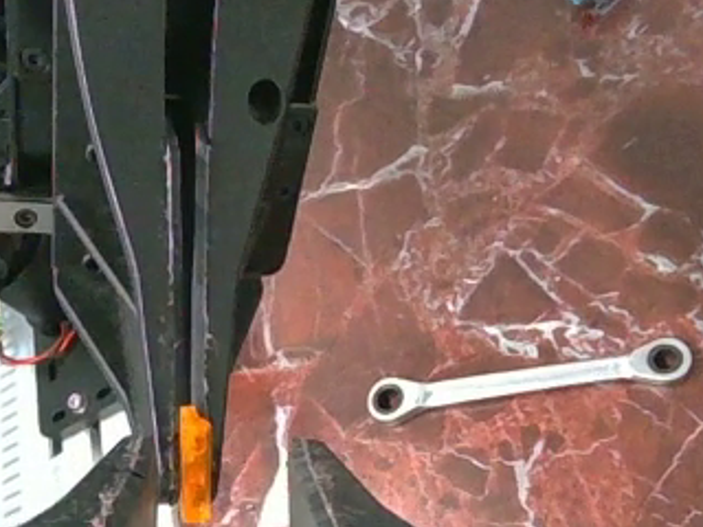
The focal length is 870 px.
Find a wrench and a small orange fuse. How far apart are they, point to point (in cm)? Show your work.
Wrench: at (664, 361), depth ≈ 34.6 cm
Small orange fuse: at (194, 431), depth ≈ 15.7 cm
Difference in the image plane ≈ 18.2 cm
Depth difference = 34.6 - 15.7 = 18.9 cm
Distance = sqrt(difference in the image plane^2 + depth difference^2) = sqrt(18.2^2 + 18.9^2) = 26.2 cm
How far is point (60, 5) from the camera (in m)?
0.171
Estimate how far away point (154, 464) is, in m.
0.135
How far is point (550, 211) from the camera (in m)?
0.404
